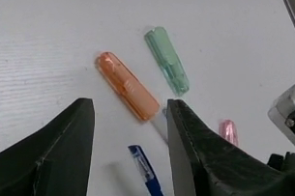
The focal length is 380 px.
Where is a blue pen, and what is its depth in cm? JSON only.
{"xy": [149, 181], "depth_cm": 38.0}
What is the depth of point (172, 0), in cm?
50.7
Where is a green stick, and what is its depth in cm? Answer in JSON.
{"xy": [167, 60], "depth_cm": 44.3}
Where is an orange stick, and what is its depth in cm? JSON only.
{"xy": [127, 86], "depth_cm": 39.2}
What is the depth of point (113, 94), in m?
0.393
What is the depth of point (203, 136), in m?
0.100
